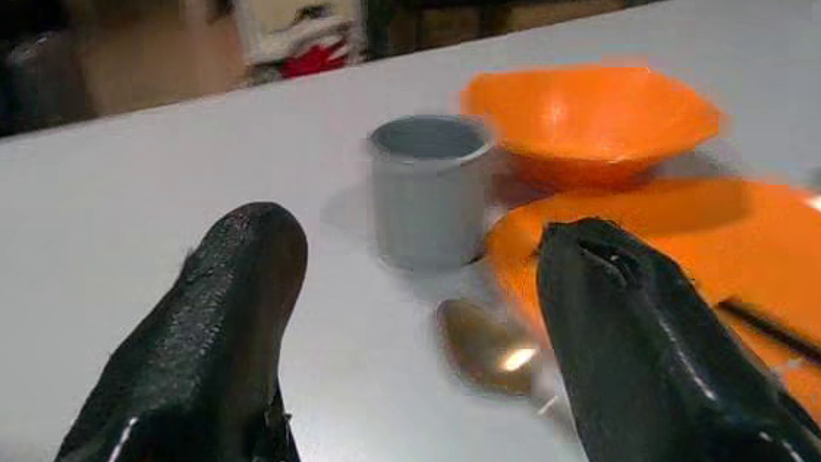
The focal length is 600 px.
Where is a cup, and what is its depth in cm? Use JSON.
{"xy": [428, 191], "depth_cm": 35.8}
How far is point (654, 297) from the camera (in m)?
0.071
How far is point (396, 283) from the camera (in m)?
0.380
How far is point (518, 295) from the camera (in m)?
0.338
